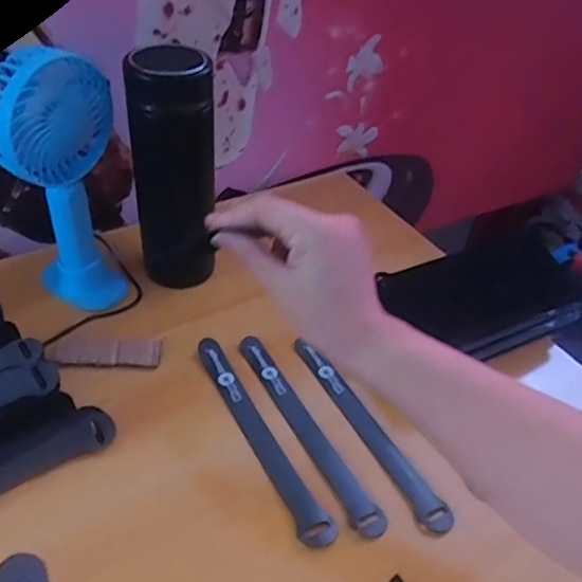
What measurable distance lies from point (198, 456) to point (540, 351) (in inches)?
16.11

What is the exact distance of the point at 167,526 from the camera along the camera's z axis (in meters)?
0.414

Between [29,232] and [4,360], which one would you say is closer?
[4,360]

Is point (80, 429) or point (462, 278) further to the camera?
point (462, 278)

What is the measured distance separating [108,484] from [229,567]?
0.105 metres

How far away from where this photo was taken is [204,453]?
1.513ft

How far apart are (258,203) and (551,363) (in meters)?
0.390

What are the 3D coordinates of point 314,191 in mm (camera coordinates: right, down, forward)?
(32, -133, 810)

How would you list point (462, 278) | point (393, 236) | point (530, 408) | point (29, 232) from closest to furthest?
point (530, 408) → point (29, 232) → point (393, 236) → point (462, 278)

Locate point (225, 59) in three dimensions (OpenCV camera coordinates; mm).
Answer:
(-73, -261, 685)

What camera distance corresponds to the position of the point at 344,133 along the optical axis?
846 mm

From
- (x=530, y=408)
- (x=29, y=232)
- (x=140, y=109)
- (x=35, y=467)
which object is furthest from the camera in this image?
(x=29, y=232)

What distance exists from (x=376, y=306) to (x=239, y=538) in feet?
0.601

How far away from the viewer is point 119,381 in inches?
19.74

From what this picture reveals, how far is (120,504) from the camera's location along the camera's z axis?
16.59 inches

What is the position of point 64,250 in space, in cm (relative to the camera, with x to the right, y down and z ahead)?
(-21.4, -3.8, 57.4)

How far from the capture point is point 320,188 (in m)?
0.813

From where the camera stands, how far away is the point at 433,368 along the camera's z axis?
0.364 m

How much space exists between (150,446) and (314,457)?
4.92 inches

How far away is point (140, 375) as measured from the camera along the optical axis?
0.510 metres

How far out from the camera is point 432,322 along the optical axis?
0.738 m

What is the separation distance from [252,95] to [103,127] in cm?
24.0

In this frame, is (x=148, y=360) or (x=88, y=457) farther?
(x=148, y=360)
